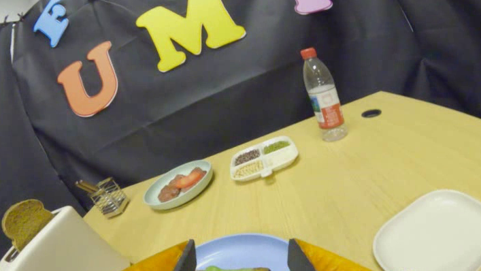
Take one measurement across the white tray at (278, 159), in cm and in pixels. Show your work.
Actual size ≈ 16.9 cm
Edge pixels: (229, 171), (296, 147)
Size in the image = sqrt((296 - 229)^2 + (171 - 147)^2) = 71 px
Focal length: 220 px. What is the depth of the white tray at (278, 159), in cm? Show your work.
Depth = focal length * actual size / size in the image = 220 * 16.9 / 71 = 52.4 cm
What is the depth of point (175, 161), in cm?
83.4
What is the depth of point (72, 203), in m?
0.743
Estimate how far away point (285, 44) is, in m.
0.727
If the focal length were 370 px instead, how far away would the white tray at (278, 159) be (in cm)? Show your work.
Depth = focal length * actual size / size in the image = 370 * 16.9 / 71 = 88.1 cm
